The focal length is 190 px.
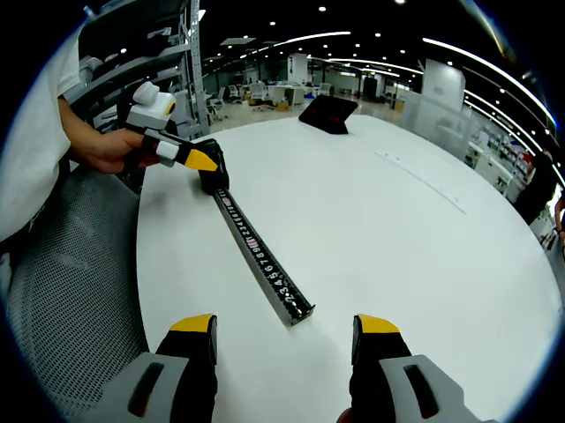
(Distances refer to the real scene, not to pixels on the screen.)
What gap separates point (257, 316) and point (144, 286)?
0.15 m

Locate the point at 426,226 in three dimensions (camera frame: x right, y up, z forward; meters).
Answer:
(0.228, -0.004, 0.237)

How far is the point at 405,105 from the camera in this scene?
757mm

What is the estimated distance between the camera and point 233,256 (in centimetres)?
21.3

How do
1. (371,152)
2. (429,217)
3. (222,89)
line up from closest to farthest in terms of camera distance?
1. (429,217)
2. (371,152)
3. (222,89)

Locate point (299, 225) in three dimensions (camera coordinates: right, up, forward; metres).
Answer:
(0.020, -0.002, 0.244)

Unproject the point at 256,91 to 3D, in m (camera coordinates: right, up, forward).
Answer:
(-0.738, 3.474, 3.965)

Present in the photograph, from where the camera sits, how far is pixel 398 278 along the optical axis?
18.1 centimetres

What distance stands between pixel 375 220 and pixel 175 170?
0.46 metres

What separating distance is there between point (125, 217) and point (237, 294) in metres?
0.28

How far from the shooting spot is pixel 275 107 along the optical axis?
3818 millimetres

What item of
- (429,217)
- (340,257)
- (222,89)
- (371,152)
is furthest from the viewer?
(222,89)

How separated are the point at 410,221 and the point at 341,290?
168 mm

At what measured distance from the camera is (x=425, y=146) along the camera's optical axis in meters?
0.53

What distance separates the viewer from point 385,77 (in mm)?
3946

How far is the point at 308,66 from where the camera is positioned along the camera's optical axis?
427.3 cm

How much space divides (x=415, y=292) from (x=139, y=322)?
0.33 m

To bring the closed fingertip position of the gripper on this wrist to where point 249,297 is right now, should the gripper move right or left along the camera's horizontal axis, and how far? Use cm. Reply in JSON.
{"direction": "left", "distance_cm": 4.0}

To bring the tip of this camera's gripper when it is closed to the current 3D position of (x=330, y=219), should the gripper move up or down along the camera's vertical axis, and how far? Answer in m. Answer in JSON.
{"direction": "up", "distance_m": 0.067}

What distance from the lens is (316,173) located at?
34.0 centimetres

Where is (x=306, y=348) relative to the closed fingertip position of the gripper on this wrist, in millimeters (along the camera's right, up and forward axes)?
(16, -49, 13)

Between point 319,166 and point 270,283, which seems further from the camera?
point 319,166

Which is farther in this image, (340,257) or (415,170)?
(415,170)

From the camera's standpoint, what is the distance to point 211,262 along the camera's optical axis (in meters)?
0.21

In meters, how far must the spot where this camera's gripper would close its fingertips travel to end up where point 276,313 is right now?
0.05

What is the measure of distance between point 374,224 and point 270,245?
14.7 cm

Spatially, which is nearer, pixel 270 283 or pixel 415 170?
pixel 270 283
